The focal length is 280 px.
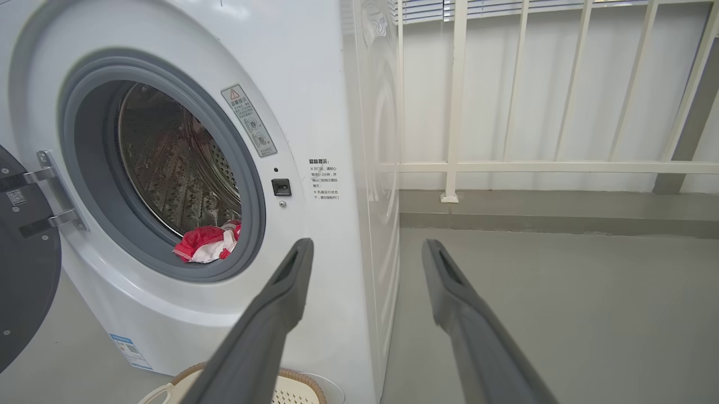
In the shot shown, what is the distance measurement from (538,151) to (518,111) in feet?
0.586

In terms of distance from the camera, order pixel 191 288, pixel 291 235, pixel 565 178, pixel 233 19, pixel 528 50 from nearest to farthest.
pixel 233 19 → pixel 291 235 → pixel 191 288 → pixel 528 50 → pixel 565 178

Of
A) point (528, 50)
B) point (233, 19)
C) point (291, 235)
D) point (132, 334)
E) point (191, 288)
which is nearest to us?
point (233, 19)

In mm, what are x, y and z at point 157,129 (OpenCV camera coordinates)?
(-439, -155, 586)

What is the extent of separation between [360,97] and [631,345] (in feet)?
2.591

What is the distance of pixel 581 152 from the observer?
103.1 cm

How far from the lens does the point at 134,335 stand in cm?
53.6

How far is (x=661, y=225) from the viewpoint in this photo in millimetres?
906

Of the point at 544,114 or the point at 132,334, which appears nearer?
the point at 132,334

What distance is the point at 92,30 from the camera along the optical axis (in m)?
0.295

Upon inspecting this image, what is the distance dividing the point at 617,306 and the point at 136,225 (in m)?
1.094

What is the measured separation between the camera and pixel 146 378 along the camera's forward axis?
0.606m

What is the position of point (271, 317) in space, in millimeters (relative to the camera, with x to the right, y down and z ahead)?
(-22, 30, 70)

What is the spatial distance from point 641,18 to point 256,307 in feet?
4.553

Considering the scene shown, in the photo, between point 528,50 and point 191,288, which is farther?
point 528,50

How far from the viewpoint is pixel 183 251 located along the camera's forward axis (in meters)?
0.464

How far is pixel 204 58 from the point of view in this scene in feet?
0.936

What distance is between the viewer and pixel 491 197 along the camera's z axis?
3.735 feet

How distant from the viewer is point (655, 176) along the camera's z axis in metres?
1.030

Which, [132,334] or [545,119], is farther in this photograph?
[545,119]

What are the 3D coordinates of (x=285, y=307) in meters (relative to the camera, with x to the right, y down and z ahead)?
(-0.020, 0.030, 0.075)

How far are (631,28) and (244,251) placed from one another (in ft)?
4.402

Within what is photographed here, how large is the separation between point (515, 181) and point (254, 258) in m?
1.126
